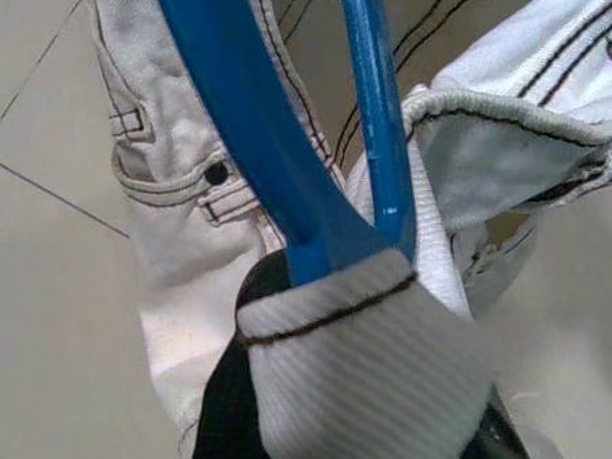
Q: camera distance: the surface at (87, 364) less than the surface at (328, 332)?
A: No
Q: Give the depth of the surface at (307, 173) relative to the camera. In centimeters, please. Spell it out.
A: Six centimetres
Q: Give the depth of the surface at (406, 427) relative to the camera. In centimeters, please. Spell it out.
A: Six centimetres
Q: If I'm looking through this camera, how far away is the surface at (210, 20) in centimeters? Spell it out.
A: Six centimetres
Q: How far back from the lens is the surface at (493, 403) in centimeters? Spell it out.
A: Seven centimetres
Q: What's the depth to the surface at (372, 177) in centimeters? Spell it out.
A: Eight centimetres
